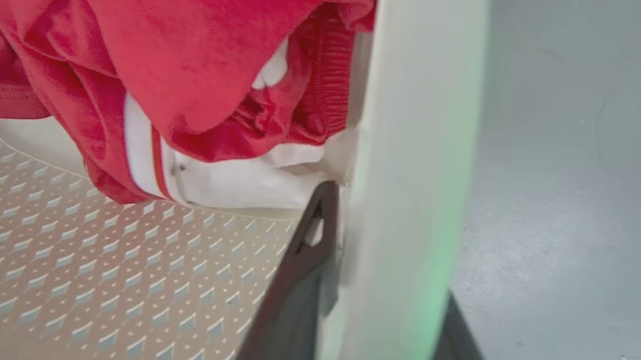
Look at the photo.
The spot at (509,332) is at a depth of 26.3 cm.
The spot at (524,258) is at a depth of 24.0 cm.
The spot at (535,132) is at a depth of 21.5 cm.
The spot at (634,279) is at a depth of 22.6 cm.
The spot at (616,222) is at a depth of 21.8 cm.
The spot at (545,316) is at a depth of 25.2 cm.
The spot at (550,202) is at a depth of 22.5 cm.
